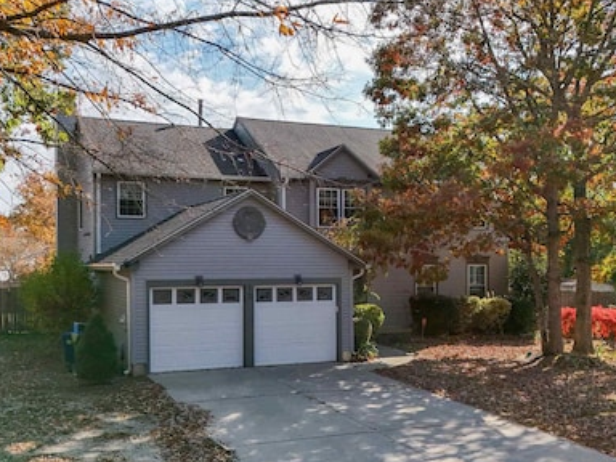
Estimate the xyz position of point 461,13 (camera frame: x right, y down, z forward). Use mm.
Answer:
(1735, -2458, 7504)

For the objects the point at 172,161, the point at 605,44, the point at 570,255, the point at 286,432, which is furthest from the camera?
the point at 570,255

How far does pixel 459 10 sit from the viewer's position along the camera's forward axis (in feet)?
22.7

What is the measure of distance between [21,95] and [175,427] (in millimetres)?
5947

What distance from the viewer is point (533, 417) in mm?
10746

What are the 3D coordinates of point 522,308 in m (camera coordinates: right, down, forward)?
(7.45, 2.71, 22.92)

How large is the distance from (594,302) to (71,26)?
23931 millimetres

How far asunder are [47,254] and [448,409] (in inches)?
1060

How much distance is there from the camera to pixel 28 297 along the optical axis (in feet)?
57.7

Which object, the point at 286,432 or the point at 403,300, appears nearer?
the point at 286,432

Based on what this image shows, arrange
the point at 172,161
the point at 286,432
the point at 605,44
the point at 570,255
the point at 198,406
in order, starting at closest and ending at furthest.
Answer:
1. the point at 172,161
2. the point at 286,432
3. the point at 198,406
4. the point at 605,44
5. the point at 570,255

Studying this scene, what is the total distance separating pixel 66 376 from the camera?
1487 centimetres

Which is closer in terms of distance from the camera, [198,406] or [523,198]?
[198,406]

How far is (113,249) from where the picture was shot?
61.2 ft

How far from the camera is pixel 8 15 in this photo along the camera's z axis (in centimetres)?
459

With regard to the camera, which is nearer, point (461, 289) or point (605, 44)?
point (605, 44)

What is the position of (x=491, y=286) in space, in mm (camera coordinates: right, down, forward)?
(6725, 2028, 24150)

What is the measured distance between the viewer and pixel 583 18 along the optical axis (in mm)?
14816

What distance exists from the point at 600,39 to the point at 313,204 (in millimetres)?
10122

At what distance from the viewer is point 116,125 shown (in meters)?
5.29

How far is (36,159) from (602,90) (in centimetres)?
1282

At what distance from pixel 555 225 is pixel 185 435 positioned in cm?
1034

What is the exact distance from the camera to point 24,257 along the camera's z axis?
3744 cm
